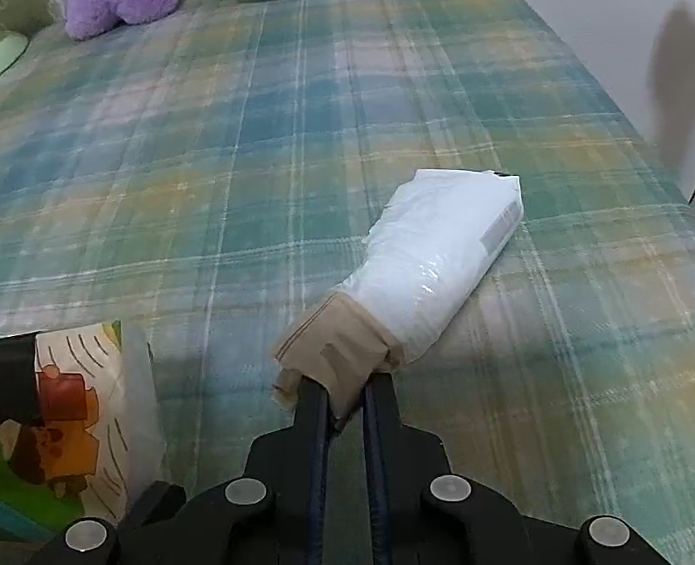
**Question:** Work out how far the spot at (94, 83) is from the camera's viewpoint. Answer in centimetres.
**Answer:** The camera is 33.1 cm from the spot at (94, 83).

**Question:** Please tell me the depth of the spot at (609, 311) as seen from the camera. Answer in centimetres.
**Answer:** I'd estimate 16.3 cm.

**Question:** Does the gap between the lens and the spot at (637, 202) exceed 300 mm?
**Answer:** No

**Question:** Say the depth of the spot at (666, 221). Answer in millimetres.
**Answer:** The spot at (666, 221) sits about 186 mm away.

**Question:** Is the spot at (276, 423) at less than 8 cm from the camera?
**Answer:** No

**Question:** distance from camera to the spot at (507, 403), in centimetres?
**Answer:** Maybe 14.8 cm.

